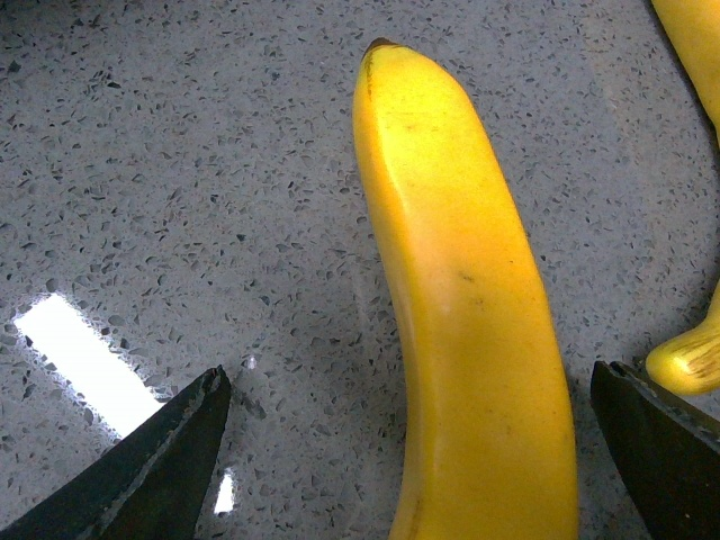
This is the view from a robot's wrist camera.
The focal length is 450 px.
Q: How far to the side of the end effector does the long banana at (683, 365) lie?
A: 77 mm right
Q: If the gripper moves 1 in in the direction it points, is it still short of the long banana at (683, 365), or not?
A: no
